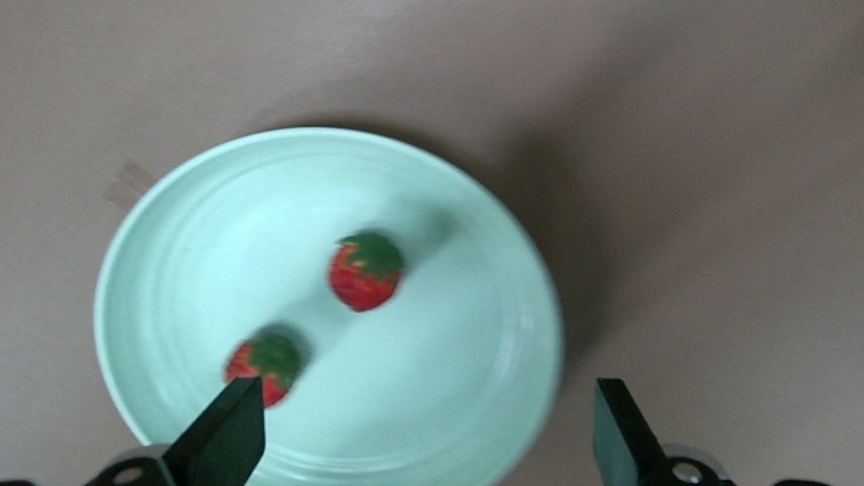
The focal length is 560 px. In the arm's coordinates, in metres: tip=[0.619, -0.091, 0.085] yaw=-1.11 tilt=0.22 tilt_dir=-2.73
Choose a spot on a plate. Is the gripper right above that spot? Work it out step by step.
Plate: pixel (476, 232)
Spot straight below the gripper: (444, 261)
Error right in the image ≈ 0.015 m
Error up in the image ≈ 0.016 m
Image right, in the arm's axes = (cos(yaw), sin(yaw)) = (cos(-1.11), sin(-1.11)) = (0.445, -0.896)
Image up, in the arm's axes = (-sin(yaw), cos(yaw)) = (0.896, 0.445)
Move = error right * image right + error up * image up = 0.015 * (0.445, -0.896) + 0.016 * (0.896, 0.445) = (0.021, -0.006) m
New position = tip + move = (0.619, -0.091) + (0.021, -0.006) = (0.640, -0.097) m
Distance to move = sqrt(0.021^2 + (-0.006)^2) = 0.022 m
Lined up (within 0.02 m)? 0.022 >= 0.02, so no
